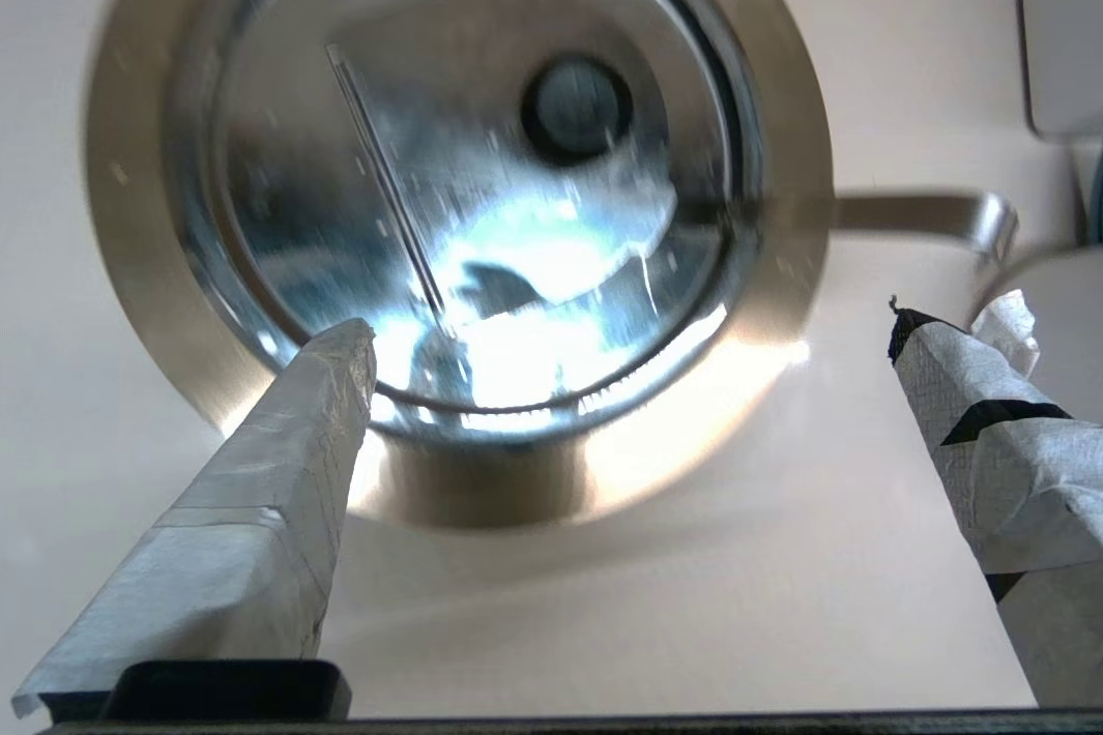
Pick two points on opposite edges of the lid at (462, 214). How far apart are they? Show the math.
Actual size ≈ 21.1 cm
Opposite edges: (186, 214), (680, 214)
Size in pixels = 680 − 186 = 494 px
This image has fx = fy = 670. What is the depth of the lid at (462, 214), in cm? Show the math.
Depth = focal length × actual size ÷ size in pixels = 670 × 21.1 ÷ 494 = 28.6 cm
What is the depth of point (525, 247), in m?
0.30
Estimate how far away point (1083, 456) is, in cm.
8.3
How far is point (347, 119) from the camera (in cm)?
28.4
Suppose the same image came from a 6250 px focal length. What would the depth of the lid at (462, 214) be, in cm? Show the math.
Depth = focal length × actual size ÷ size in pixels = 6250 × 21.1 ÷ 494 = 267.0 cm
